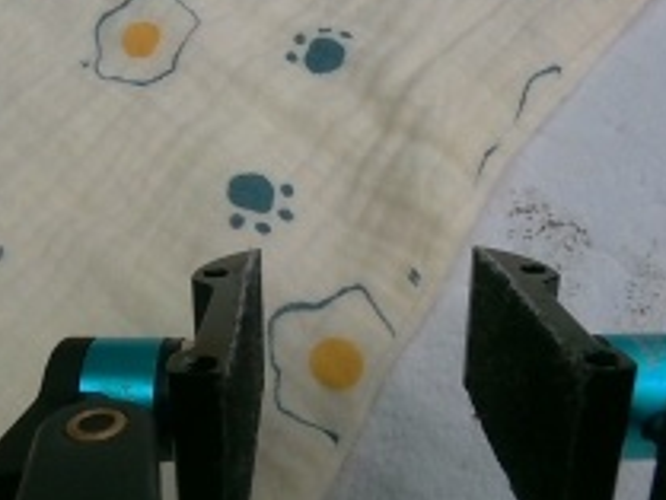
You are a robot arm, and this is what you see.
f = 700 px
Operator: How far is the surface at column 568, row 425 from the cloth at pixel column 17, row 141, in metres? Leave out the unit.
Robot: 0.141
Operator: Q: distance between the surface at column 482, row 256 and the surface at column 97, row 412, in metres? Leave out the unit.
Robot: 0.057
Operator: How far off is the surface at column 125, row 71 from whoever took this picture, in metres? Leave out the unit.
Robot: 0.176
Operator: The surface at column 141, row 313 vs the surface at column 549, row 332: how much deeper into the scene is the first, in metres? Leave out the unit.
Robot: 0.061
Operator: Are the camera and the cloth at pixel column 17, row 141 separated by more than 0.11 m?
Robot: Yes.
